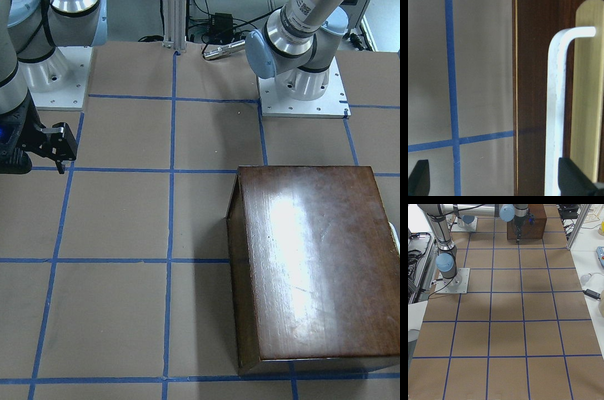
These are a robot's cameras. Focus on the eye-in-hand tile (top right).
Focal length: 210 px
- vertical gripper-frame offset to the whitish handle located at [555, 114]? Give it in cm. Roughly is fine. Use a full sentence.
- For the arm to point straight at the whitish handle located at [555, 114], its up/down shift in the gripper's own frame is 4 centimeters up.
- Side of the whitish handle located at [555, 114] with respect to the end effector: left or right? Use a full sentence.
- From the hand's current position, the whitish handle located at [555, 114] is to the right.
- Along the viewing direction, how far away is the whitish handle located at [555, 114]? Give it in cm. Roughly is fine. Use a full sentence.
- The distance between the lens and the whitish handle located at [555, 114] is 16 centimeters.
